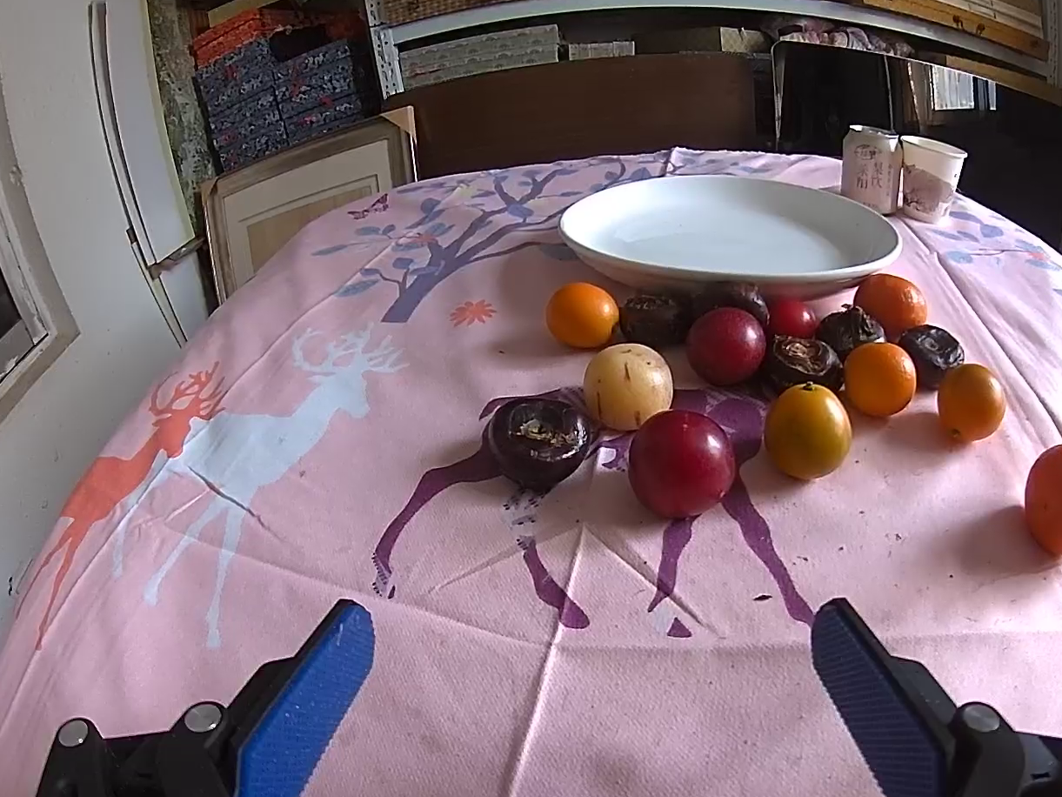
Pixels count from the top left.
In terms of the image's left and right, which way does the glossy red fruit at (683, 467) go to reach the paper cup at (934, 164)?
right
If the robot picked up the white plate at (668, 231), would it need to carry it left or right to reach the paper cup?
right
The paper cup stays put; to reach it, must the glossy red fruit at (683, 467) move farther from the camera or closer to it?
farther
